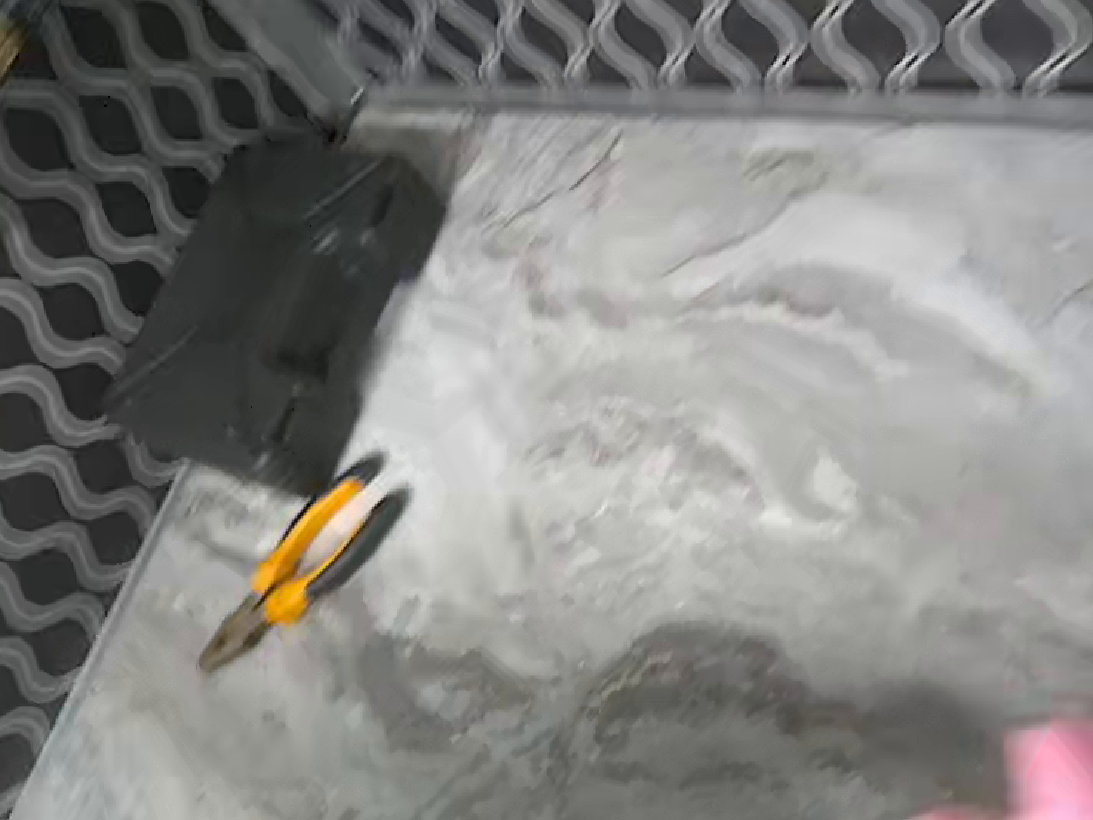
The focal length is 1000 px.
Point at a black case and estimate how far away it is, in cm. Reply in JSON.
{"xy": [243, 369], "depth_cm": 67.0}
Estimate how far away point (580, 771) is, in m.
0.522
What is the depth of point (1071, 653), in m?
0.450
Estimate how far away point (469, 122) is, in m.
0.782
